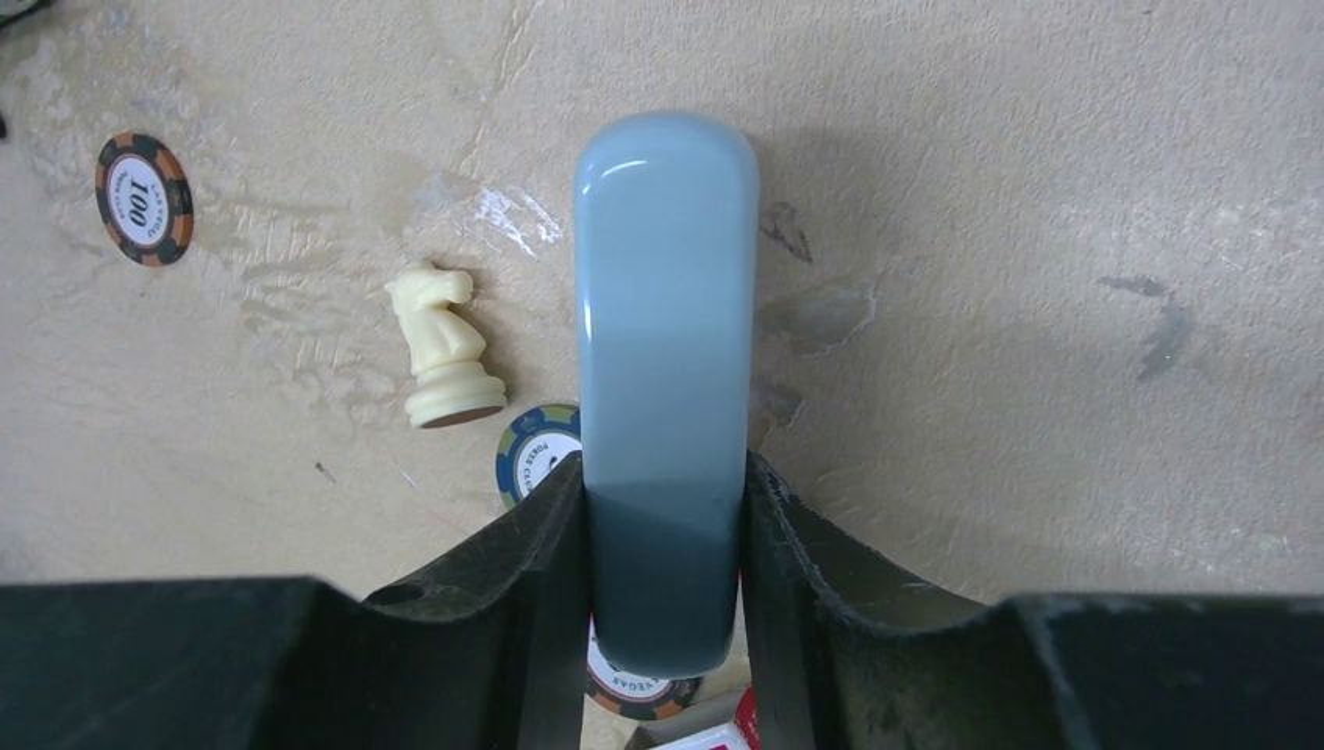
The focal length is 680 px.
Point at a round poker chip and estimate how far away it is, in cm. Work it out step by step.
Location: (144, 199)
Edges: (128, 133), (160, 264)
Span in pixels = sqrt((160 - 128)**2 + (264 - 133)**2) = 135 px
Actual span ~ 3.9 cm
Depth = focal length * actual span / span in pixels = 680 * 3.9 / 135 = 19.6 cm
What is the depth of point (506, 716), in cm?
6.8
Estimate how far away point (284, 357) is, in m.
0.203
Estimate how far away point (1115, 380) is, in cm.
12.6
